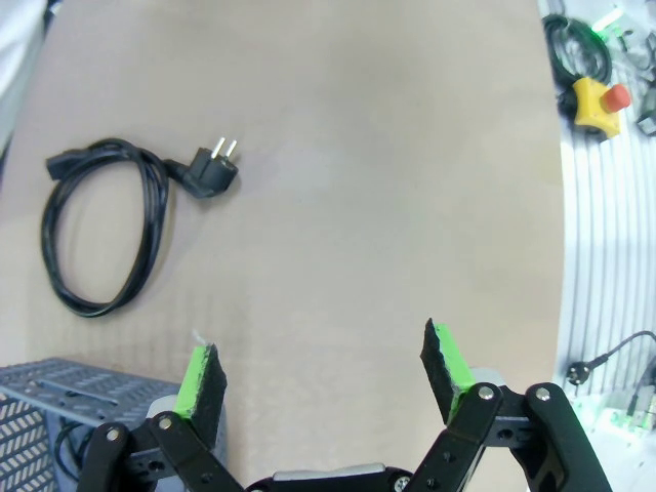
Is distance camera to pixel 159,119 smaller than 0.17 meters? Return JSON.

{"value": false}

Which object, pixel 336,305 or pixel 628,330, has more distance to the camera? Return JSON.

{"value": "pixel 628,330"}

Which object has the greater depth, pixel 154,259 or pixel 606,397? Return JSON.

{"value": "pixel 606,397"}

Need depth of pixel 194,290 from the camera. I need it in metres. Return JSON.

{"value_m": 0.298}

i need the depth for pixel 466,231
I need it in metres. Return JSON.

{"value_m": 0.310}

